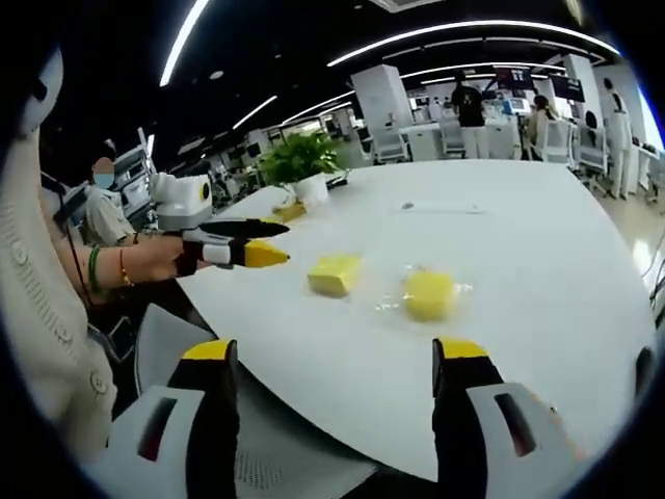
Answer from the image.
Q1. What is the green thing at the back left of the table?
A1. It is a leafy potted plant.

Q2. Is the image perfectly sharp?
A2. No, somewhat blurry

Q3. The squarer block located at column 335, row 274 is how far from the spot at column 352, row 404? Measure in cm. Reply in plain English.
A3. Close to 23.3 cm.

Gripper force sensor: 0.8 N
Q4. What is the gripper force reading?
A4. The gripper force reading is 0.8 N.

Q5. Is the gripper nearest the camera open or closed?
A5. The gripper is open.

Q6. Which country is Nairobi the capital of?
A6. Kenya

